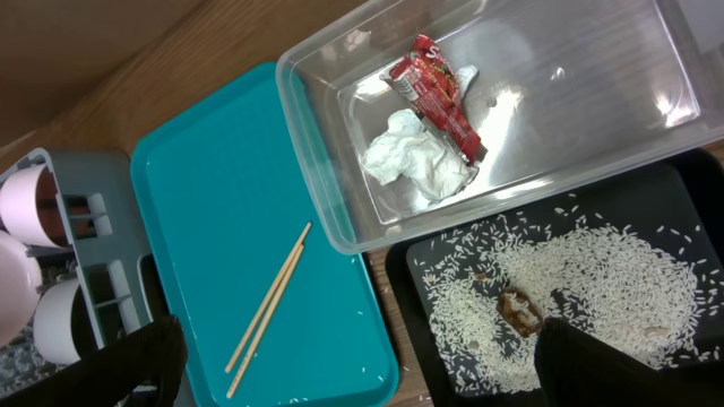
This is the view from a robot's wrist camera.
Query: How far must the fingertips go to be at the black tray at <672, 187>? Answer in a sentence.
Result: The straight-line distance between the gripper tips and the black tray at <672, 187> is 0.332m.
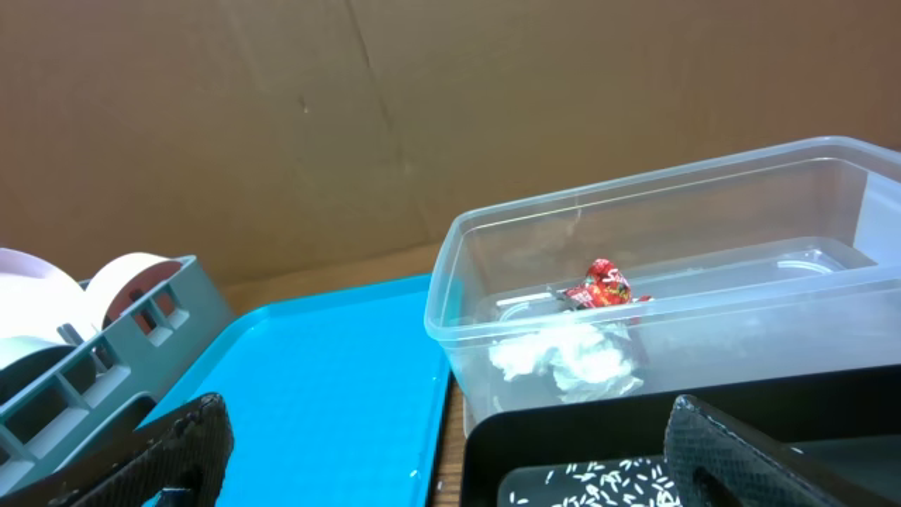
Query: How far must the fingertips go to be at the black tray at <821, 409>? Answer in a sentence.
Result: The straight-line distance between the gripper tips and the black tray at <821, 409> is 0.260m.
